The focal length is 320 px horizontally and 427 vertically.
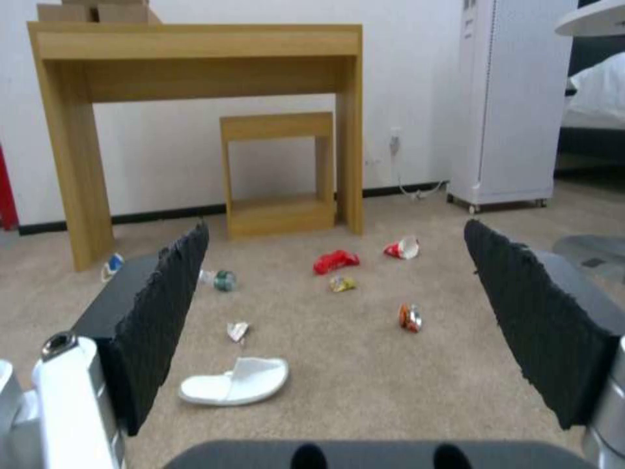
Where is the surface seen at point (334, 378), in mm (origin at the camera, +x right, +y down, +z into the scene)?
(56, 282, 801)

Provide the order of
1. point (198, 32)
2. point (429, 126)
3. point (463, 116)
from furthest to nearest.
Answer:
point (429, 126)
point (463, 116)
point (198, 32)

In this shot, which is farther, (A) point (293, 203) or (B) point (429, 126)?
(B) point (429, 126)

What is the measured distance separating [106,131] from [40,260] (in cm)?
67.5

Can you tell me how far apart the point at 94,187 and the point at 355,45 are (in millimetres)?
1401

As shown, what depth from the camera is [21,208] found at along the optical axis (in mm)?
1836

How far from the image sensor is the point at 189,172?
6.631 ft

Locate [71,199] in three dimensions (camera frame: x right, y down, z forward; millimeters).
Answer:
(-1060, -112, 1357)

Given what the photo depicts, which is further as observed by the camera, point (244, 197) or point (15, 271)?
point (244, 197)

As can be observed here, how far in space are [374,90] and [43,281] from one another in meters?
2.024

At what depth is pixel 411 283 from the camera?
1.206 metres

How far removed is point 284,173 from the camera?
7.018ft

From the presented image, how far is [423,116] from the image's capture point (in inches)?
89.92

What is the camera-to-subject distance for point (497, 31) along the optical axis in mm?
1649

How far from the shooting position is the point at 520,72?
1.713 metres

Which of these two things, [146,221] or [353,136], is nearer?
[353,136]

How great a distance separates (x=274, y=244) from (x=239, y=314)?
1.834 feet

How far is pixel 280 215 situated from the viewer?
1724mm

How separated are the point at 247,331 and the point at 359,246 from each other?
0.731 metres

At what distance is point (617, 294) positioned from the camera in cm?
107.6

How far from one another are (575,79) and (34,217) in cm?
378.9

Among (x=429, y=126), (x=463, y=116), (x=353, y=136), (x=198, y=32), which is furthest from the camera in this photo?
(x=429, y=126)

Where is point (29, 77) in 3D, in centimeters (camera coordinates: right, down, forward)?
(-159.0, -65.6, 173.5)
